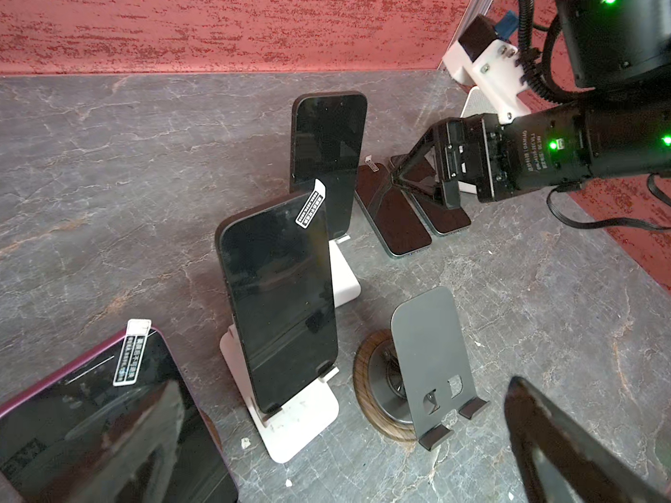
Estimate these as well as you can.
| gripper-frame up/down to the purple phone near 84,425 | down by 6 cm |
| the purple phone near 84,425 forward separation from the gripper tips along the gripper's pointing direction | 3 cm |
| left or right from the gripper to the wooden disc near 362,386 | right |
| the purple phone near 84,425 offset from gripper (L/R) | left by 12 cm |
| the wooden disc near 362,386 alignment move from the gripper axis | right by 2 cm / down by 18 cm |
